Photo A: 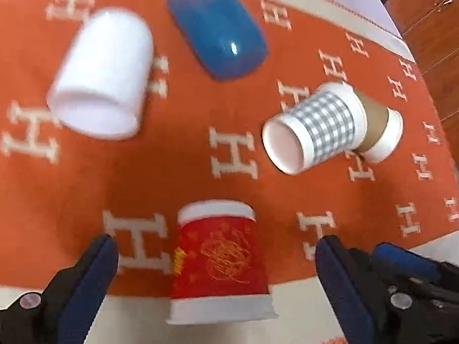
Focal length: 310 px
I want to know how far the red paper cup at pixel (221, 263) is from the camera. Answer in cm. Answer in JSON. {"answer_cm": 18.0}
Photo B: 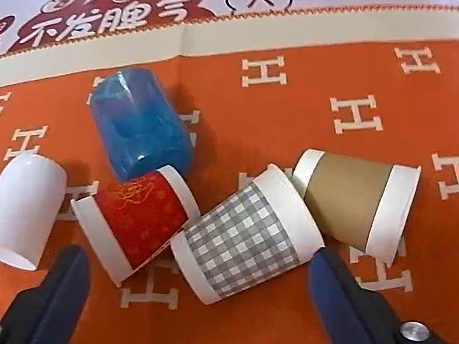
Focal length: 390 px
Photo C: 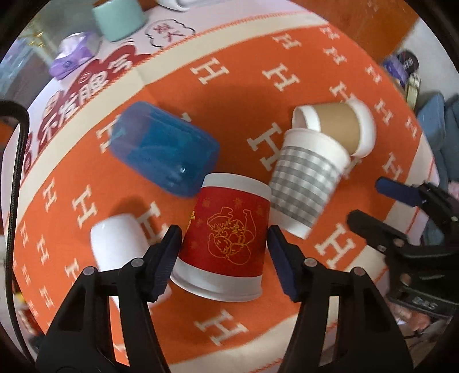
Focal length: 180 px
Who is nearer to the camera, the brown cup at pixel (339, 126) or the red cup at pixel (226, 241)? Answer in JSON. {"answer": "red cup"}
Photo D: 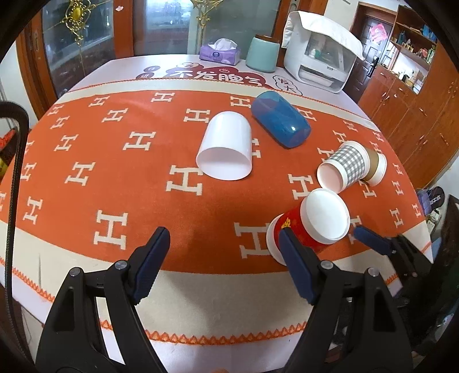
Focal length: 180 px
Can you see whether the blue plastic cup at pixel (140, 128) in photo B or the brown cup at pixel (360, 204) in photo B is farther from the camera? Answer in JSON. {"answer": "blue plastic cup"}
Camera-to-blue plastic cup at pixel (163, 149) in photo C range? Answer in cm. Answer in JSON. {"answer_cm": 15.2}
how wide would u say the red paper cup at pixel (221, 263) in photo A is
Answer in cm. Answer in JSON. {"answer_cm": 5.7}
